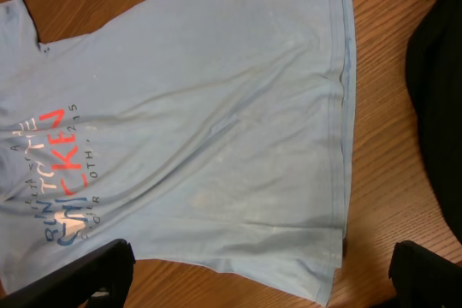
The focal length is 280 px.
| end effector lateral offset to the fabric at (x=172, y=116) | left 0.131 m |
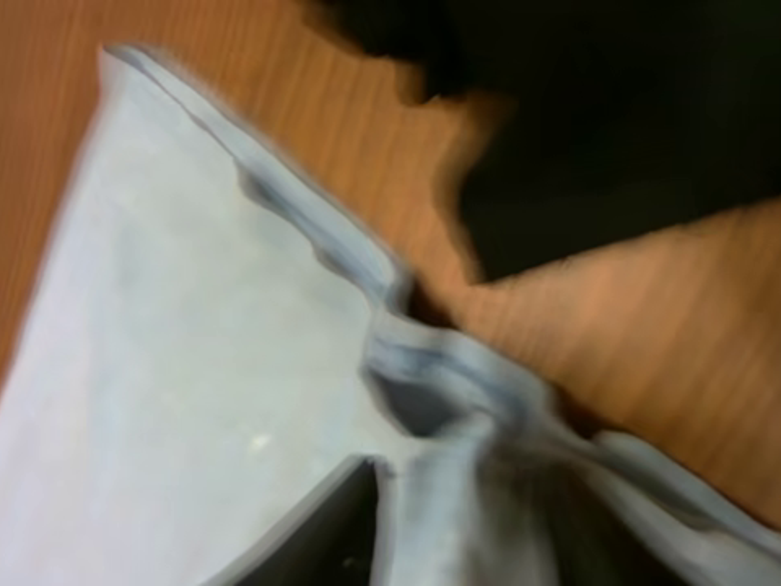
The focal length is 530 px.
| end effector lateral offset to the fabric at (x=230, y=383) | left 0.080 m |
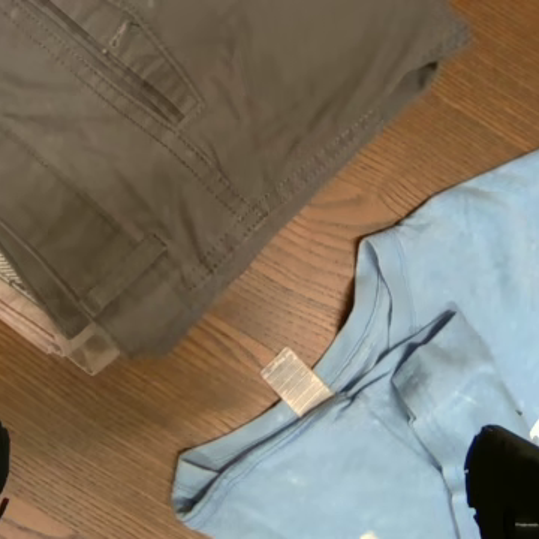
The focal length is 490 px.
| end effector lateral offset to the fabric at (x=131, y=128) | left 0.056 m |
